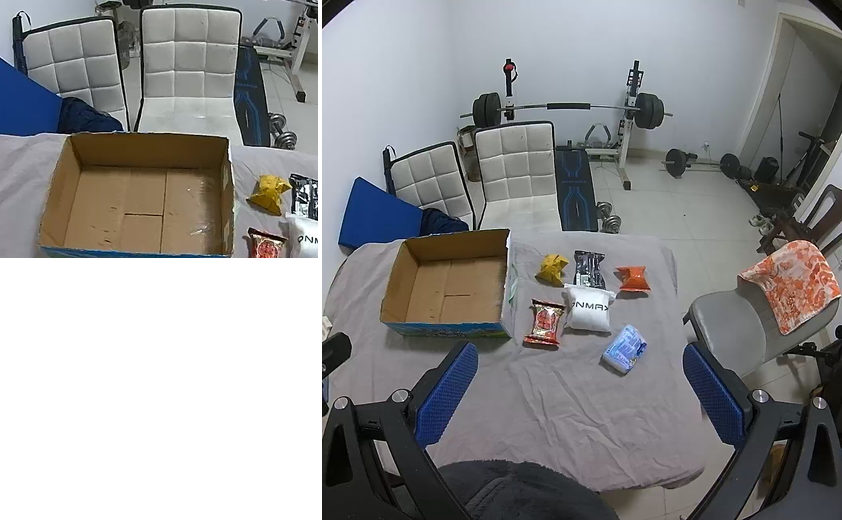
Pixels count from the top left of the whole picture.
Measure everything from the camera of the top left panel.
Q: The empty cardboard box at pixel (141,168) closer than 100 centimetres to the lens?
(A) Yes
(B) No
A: (A) Yes
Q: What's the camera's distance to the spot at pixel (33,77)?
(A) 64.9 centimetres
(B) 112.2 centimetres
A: (B) 112.2 centimetres
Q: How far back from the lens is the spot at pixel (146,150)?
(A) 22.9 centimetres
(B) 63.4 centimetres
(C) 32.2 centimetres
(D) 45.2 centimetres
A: (B) 63.4 centimetres
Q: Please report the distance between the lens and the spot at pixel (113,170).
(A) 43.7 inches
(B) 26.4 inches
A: (B) 26.4 inches
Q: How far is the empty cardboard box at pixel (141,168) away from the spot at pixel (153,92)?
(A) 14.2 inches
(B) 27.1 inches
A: (B) 27.1 inches
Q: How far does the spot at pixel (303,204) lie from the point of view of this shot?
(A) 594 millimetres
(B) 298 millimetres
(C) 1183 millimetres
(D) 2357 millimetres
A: (A) 594 millimetres
